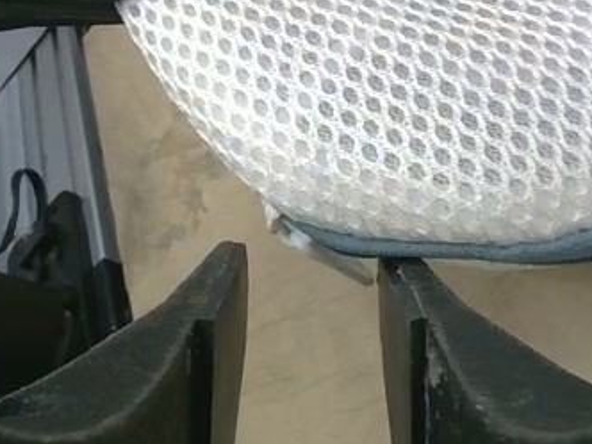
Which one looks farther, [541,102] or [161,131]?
[161,131]

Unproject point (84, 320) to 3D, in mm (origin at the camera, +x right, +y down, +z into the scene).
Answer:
(-111, 51, 413)

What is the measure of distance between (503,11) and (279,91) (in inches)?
1.66

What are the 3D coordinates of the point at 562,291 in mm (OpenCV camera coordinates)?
(83, 21, 239)

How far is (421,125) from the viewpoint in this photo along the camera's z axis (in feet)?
0.421

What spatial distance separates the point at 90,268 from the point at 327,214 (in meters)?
0.331

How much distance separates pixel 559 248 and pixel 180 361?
6.5 cm

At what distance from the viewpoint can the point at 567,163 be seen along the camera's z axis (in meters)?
0.121

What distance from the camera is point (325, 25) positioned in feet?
0.445

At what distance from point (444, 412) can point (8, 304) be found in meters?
0.351

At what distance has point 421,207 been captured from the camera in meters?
0.126

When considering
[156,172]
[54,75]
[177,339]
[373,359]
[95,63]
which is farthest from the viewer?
[54,75]

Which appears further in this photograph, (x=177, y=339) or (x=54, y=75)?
(x=54, y=75)

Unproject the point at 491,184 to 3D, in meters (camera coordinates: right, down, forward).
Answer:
(0.031, -0.006, 0.122)

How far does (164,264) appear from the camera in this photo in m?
0.400

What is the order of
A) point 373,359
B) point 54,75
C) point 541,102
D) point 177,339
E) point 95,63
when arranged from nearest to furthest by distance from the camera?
point 177,339
point 541,102
point 373,359
point 95,63
point 54,75

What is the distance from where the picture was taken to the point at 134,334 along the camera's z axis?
0.099 metres

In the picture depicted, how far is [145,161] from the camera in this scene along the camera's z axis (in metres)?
0.450

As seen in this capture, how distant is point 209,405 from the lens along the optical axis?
3.48 inches

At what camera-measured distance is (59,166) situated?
52.1 cm

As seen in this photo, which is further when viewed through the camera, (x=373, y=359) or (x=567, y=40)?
(x=373, y=359)

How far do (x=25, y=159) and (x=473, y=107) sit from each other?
491 millimetres

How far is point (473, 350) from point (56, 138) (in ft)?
1.622
